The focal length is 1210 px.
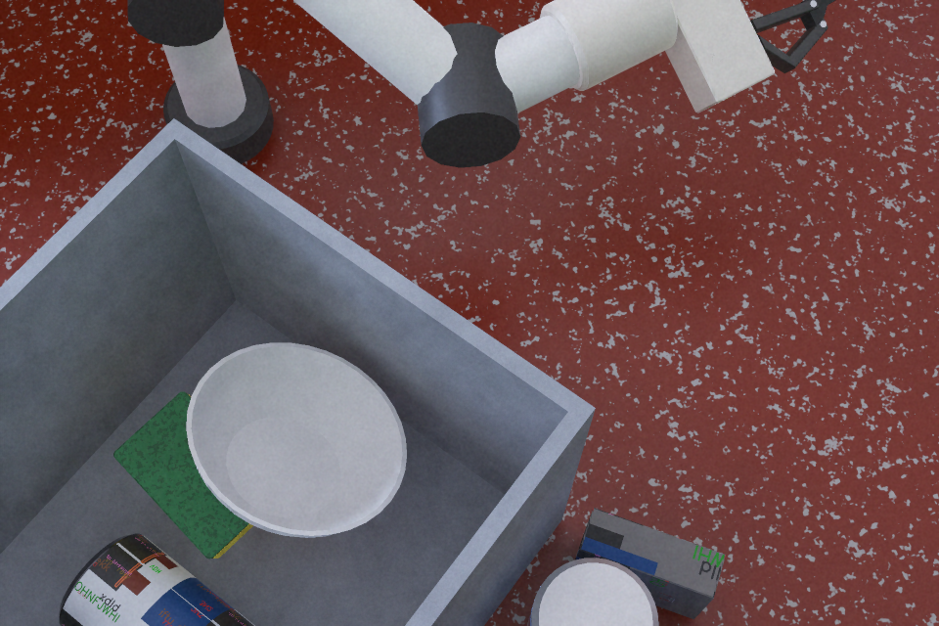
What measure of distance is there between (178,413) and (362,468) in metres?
0.119

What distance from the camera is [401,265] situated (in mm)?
917

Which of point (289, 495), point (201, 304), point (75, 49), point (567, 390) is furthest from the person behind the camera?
point (75, 49)

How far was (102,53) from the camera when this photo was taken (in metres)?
0.997

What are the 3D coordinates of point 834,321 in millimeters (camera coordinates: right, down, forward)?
(272, 6, 901)

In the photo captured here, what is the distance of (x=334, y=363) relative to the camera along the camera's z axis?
770 mm

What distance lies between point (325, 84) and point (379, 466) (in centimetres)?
37.1

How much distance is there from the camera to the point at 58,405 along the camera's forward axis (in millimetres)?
767

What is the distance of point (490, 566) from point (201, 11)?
0.407 meters

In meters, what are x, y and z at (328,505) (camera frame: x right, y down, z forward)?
(-0.087, 0.118, 0.744)

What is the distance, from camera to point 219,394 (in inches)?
29.18

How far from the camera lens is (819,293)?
91.0 centimetres

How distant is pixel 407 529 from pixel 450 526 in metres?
0.030

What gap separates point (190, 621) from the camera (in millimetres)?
730

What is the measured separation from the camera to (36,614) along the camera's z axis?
0.801m

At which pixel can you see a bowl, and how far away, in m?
[295, 439], 0.767 m

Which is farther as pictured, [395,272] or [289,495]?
[289,495]
